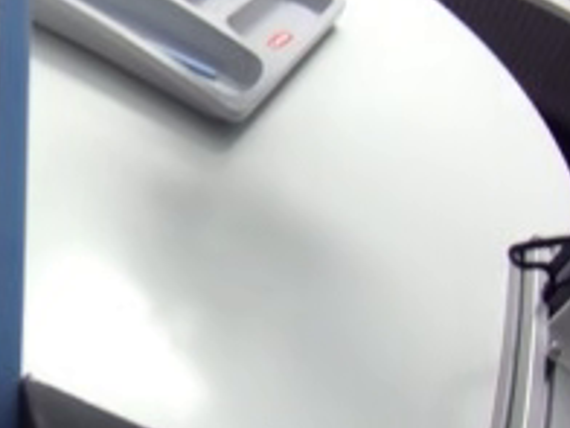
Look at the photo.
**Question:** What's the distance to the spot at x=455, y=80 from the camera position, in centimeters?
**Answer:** The depth is 72.3 cm.

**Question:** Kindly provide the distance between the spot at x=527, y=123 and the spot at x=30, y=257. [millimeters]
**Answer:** 584 mm

